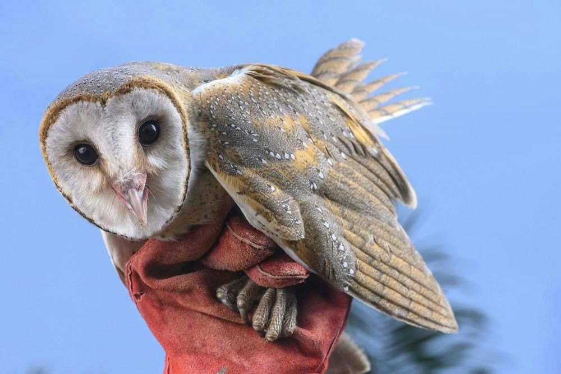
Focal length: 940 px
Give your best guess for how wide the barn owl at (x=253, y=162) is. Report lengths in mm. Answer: 140 mm
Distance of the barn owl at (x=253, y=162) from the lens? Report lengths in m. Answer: 0.537 m
